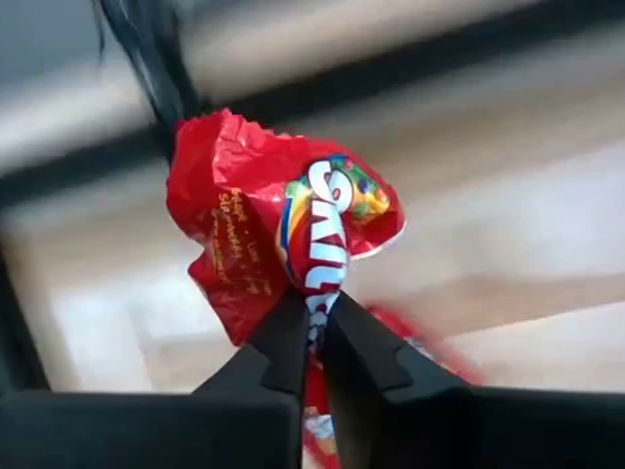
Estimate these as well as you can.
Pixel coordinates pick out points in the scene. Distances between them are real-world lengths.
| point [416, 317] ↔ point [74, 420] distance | 144 millimetres |
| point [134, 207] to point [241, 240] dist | 84 millimetres |
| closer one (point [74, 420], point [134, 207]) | point [74, 420] |
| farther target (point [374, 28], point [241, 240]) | point [374, 28] |
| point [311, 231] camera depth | 95 millimetres |
